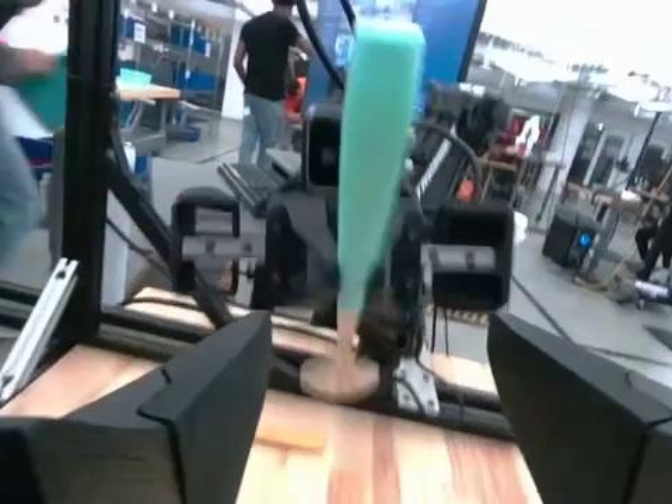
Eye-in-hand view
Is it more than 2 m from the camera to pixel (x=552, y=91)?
yes
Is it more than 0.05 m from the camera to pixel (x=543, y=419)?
yes
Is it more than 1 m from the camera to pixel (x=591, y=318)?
yes
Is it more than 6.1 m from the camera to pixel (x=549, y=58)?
no
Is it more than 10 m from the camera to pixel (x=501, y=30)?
no
